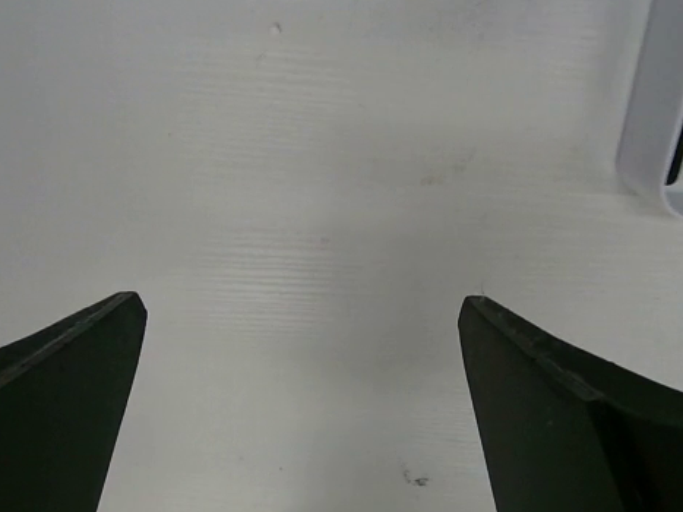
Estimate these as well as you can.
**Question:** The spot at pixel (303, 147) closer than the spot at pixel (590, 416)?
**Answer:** no

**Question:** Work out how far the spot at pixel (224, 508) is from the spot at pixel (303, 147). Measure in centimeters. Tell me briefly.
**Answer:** roughly 23.4 centimeters

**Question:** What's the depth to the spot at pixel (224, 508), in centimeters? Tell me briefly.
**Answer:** 36.0 centimeters from the camera.

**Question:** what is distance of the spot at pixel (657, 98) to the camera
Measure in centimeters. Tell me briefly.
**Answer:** About 25.5 centimeters.

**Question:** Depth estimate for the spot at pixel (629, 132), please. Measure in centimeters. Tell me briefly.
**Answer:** About 26.9 centimeters.

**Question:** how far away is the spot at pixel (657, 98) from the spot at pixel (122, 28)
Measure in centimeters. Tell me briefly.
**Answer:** About 24.3 centimeters.

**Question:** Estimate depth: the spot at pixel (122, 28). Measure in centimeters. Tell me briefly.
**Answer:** I'd say 25.5 centimeters.

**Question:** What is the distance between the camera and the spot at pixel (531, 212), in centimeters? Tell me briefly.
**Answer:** Roughly 28.7 centimeters.

